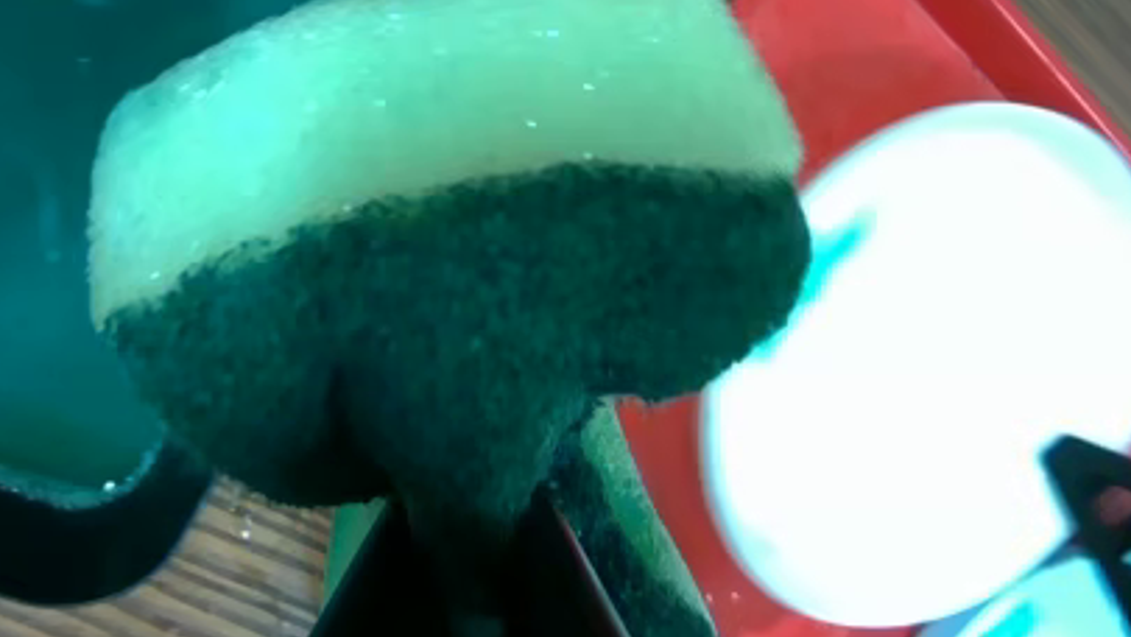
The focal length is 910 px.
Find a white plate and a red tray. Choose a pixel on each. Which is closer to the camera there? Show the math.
White plate: pixel (973, 342), depth ~ 32.6 cm
Red tray: pixel (895, 37), depth ~ 29.5 cm
Depths: 29.5 < 32.6
Closer to the camera: red tray
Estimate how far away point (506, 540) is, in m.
0.081
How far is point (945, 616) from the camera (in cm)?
34.9
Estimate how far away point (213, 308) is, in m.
0.071
